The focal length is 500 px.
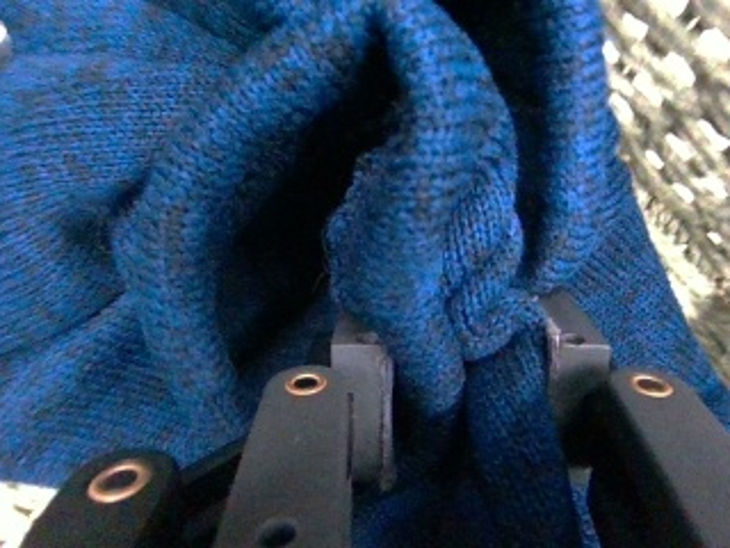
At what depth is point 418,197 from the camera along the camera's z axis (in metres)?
0.067

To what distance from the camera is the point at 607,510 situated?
0.064m

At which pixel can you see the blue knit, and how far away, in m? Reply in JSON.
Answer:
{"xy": [434, 297], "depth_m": 0.075}

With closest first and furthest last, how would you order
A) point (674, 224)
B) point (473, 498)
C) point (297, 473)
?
point (297, 473), point (473, 498), point (674, 224)

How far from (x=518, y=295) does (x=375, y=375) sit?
0.092 feet

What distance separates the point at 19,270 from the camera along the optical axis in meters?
0.092

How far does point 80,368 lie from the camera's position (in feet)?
0.315

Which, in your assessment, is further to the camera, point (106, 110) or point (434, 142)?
point (106, 110)

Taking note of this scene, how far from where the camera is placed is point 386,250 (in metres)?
0.071

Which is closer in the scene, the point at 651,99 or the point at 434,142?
the point at 434,142

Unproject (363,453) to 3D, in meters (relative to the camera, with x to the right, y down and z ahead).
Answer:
(0.000, 0.029, 0.079)

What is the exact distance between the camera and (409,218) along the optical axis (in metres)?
0.068

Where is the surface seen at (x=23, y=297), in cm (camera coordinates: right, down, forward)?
(-6.1, 0.4, 9.3)

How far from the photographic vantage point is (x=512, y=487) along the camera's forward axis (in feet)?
0.234

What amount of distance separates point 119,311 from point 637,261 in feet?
0.325

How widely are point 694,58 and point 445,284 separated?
0.064 m

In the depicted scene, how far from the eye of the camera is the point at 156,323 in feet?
0.281

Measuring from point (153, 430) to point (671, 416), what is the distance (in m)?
0.088
